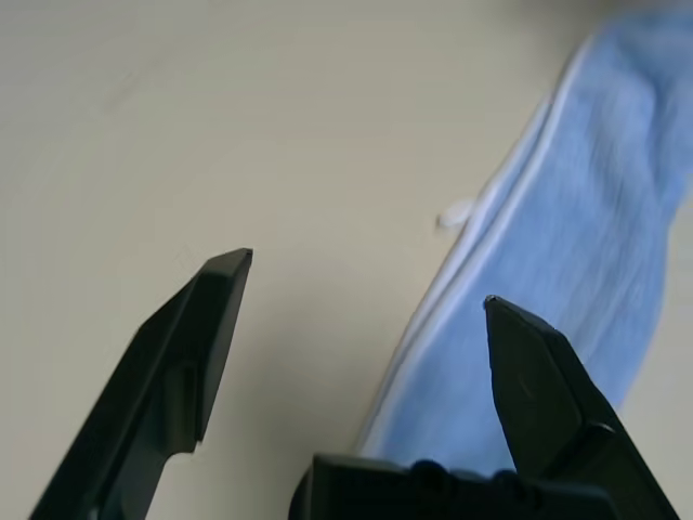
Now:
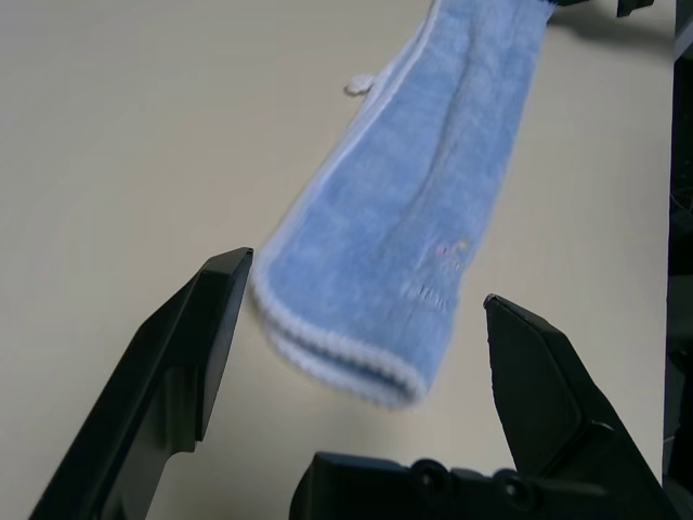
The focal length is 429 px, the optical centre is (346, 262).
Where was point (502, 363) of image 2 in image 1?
on the gripper
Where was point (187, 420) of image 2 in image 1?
on the gripper
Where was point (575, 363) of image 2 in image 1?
on the gripper
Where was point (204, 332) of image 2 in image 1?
on the gripper
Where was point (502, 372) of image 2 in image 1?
on the gripper
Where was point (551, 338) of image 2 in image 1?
on the gripper
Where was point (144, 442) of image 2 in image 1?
on the gripper
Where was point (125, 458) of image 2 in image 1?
on the gripper
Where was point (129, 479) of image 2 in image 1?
on the gripper
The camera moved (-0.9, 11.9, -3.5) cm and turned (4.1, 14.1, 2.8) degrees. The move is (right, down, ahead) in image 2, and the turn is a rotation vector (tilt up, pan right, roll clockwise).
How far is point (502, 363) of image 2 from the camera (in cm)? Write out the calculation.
In image 1: it moves with the camera, so can't triangulate
Depth by eye ≈ 11.3 cm
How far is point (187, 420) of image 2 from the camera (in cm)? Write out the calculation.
In image 1: it moves with the camera, so can't triangulate
Depth by eye ≈ 8.4 cm
